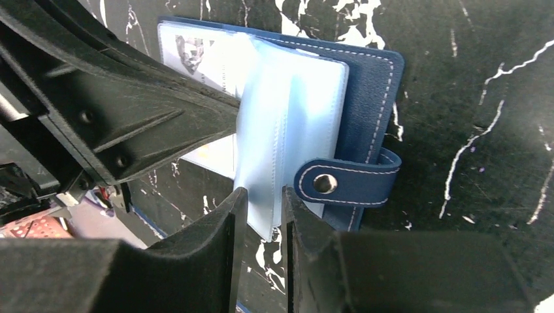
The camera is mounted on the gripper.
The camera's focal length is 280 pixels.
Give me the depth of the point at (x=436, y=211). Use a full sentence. The depth of the point at (x=436, y=211) is 12.5 centimeters.
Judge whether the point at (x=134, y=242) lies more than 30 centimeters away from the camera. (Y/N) Y
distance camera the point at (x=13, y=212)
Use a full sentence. The estimated depth of the point at (x=13, y=212) from the camera is 31.6 centimeters.
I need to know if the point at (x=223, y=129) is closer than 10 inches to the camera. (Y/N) Y
